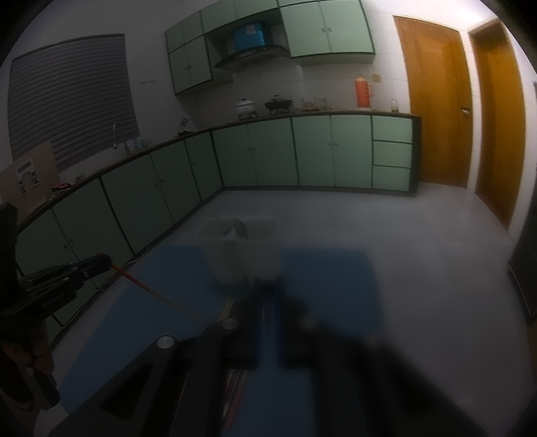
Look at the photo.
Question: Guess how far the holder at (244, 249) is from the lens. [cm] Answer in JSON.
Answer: {"result_cm": 34}

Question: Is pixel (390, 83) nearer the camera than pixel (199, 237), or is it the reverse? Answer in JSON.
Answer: {"result": "pixel (199, 237)"}

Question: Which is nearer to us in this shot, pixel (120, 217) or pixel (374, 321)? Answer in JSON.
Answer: {"result": "pixel (374, 321)"}

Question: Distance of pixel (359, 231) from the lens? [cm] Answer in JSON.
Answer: {"result_cm": 134}

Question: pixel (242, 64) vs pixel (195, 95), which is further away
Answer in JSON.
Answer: {"result": "pixel (195, 95)"}

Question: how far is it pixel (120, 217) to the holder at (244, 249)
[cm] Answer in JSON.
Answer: {"result_cm": 143}

